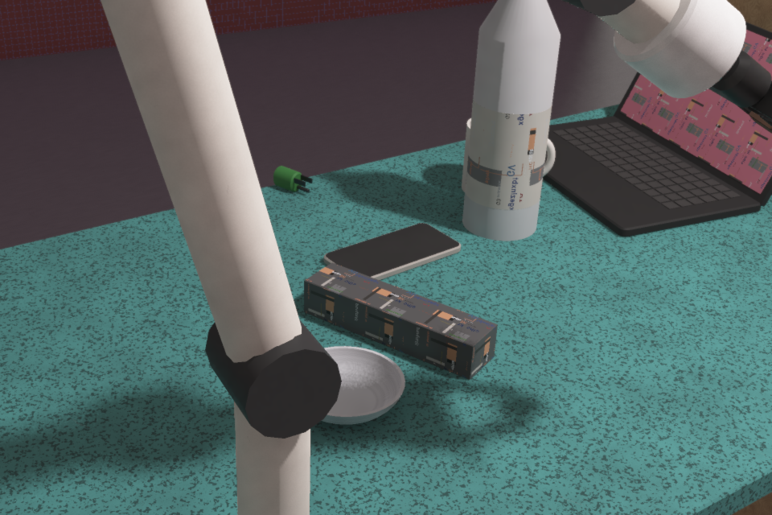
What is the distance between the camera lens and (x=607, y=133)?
148.2 cm

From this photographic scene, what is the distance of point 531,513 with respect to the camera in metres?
0.812

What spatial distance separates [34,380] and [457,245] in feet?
1.567

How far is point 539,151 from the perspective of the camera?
1.171 metres

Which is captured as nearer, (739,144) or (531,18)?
(531,18)

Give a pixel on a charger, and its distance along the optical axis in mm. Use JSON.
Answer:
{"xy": [290, 179], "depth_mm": 1286}

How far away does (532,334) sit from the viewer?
1038mm

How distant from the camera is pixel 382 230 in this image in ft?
4.002

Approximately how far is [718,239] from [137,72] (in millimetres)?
890

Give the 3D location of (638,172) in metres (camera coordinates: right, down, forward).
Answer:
(0.328, -0.110, 1.367)

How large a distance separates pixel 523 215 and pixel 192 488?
0.539 meters

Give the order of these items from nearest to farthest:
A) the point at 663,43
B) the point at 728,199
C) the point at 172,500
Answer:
the point at 663,43
the point at 172,500
the point at 728,199

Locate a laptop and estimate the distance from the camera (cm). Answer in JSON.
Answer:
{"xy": [667, 157], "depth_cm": 141.8}

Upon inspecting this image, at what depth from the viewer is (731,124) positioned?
136.8cm

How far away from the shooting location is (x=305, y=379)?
0.625m

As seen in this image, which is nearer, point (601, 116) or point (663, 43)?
point (663, 43)

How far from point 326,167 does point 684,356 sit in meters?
2.207

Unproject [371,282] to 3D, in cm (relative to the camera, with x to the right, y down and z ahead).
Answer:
(-1.5, 2.5, 103.7)

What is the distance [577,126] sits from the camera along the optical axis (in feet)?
4.934
